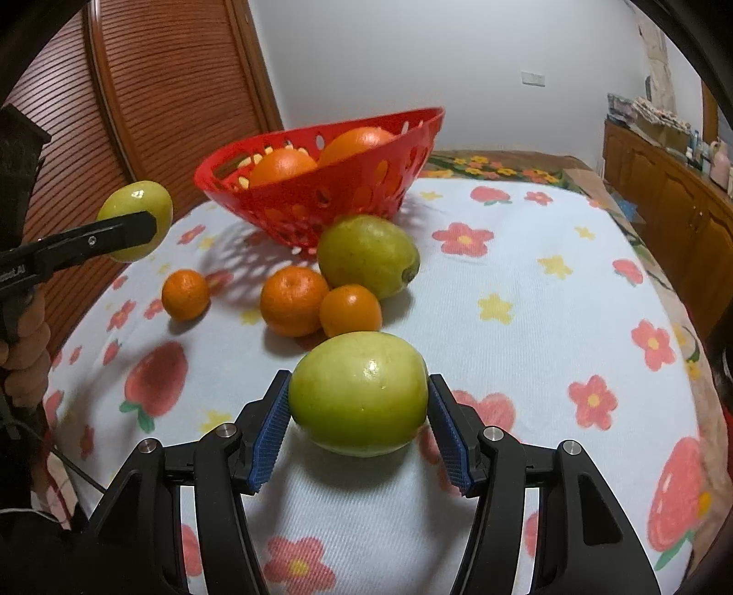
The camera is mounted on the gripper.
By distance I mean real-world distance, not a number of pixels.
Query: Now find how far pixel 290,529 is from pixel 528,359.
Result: About 0.154 m
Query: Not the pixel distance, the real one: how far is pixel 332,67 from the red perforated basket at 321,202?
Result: About 2.104 m
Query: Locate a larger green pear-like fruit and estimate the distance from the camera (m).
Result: 367,256, 0.157 m
